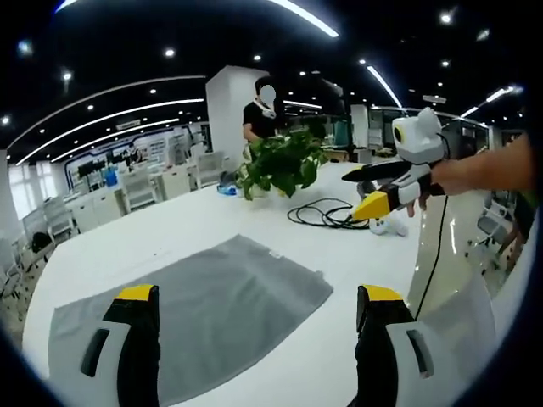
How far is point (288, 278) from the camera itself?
0.369 meters

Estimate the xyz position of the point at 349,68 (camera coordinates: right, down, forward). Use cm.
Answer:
(203.6, -334.3, 300.5)

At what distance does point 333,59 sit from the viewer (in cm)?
274.6

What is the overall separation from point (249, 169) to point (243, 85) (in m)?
3.151

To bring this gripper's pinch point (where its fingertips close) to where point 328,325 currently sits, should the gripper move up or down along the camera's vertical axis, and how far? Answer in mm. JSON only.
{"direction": "down", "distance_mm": 150}

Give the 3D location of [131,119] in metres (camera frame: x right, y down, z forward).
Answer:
(-4.682, -3.092, 4.463)

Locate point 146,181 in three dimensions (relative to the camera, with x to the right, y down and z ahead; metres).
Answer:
(-1.744, -0.371, 2.214)

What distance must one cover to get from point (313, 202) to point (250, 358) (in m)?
0.634

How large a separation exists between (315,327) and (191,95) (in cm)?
573.0

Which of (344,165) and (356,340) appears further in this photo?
(344,165)

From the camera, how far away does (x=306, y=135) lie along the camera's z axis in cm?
66.0

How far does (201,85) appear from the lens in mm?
3805

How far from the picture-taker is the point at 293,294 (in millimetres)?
323

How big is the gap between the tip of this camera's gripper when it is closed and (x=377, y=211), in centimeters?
15.3

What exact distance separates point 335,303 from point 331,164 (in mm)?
1427

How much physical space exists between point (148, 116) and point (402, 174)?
281.56 inches

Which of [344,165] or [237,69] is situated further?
[237,69]

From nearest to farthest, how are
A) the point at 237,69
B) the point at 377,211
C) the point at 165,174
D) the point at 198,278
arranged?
the point at 377,211, the point at 198,278, the point at 165,174, the point at 237,69

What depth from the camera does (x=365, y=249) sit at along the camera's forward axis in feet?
1.368

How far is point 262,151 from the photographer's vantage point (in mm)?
676

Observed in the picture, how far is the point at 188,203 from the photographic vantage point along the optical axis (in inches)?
35.45

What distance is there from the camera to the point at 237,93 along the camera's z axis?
2.905 m

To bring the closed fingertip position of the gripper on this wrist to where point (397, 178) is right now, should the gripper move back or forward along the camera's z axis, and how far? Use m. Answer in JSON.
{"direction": "forward", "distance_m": 0.061}

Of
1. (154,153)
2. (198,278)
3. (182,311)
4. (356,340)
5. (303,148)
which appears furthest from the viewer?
(154,153)

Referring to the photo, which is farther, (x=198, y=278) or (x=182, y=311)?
(x=198, y=278)

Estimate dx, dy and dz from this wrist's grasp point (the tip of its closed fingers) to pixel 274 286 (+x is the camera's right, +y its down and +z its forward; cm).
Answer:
(2.1, 11.4, 22.7)

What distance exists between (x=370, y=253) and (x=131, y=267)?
2.222 feet
